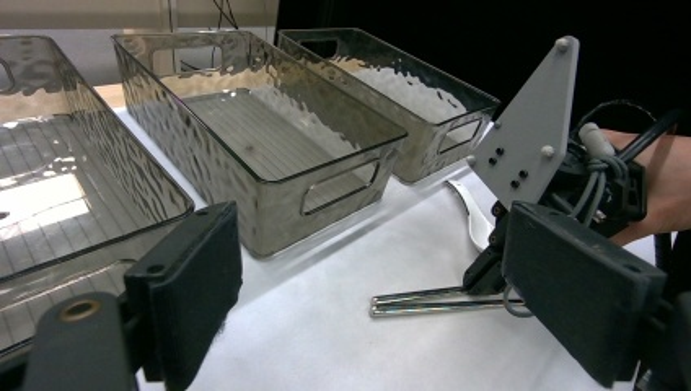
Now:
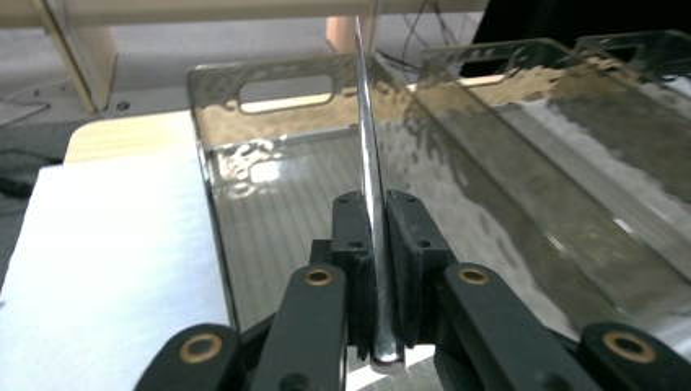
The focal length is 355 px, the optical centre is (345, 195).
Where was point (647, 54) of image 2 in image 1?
[347, 46]
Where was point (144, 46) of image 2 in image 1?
out of view
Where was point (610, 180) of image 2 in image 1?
[309, 139]
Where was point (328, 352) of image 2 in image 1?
on the gripper
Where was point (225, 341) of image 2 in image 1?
on the gripper
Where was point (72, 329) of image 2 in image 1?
out of view
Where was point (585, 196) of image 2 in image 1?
[212, 135]
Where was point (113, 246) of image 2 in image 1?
out of view
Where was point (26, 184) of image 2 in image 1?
out of view
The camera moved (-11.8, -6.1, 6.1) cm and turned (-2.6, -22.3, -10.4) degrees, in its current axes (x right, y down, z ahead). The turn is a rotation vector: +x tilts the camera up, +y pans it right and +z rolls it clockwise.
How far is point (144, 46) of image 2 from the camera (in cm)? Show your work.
Same point in image 1: out of view, so can't triangulate
Depth ≈ 198.5 cm
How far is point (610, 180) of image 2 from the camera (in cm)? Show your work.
Same point in image 1: (309, 139)
Lens distortion: small
Corrected for the turn = (309, 139) rotated by (2.6, 22.3, 10.4) degrees = (463, 127)
Shift in x = 463 - 610 = -147 px
Pixels from centre = 463 - 345 = 118 px
Depth = (focal length × move right - pixels from centre × move ahead) / shift = (355 × (-11.8) - 118 × 6.1) / (-147) = (-4189 - 719.8) / (-147) = -4908.8 / (-147) = 33.4 cm
